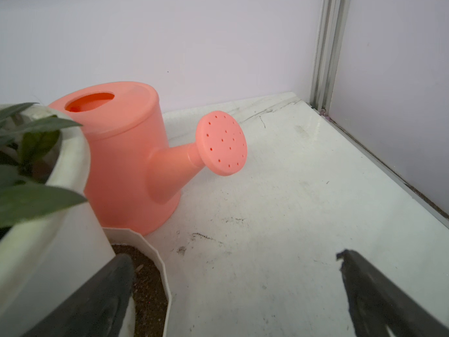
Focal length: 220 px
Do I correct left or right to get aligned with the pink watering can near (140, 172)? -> Should be left.
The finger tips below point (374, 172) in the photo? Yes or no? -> Yes.
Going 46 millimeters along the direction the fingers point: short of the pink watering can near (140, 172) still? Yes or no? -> yes
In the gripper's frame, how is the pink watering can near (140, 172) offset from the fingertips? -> Move 77 millimeters to the left, 21 millimeters down and 94 millimeters forward.
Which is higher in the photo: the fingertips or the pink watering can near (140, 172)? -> The pink watering can near (140, 172) is higher in the photo.
